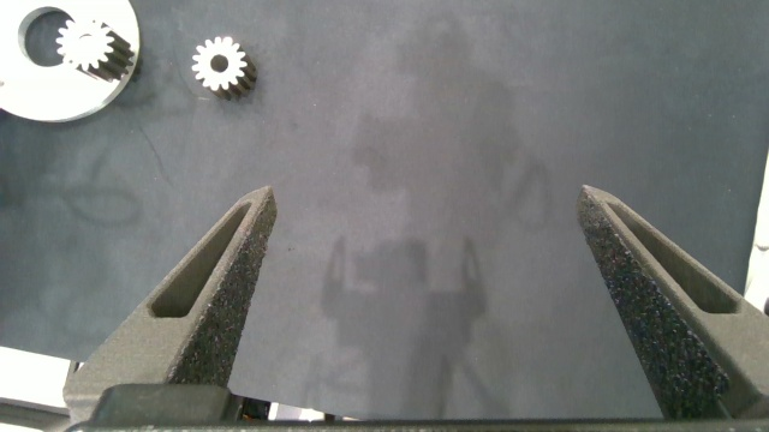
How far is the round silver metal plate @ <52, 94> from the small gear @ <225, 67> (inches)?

about 5.7 in

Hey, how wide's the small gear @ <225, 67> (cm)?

about 4.1 cm

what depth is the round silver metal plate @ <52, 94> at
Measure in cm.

about 31.8 cm

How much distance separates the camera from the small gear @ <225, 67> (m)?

about 0.314 m

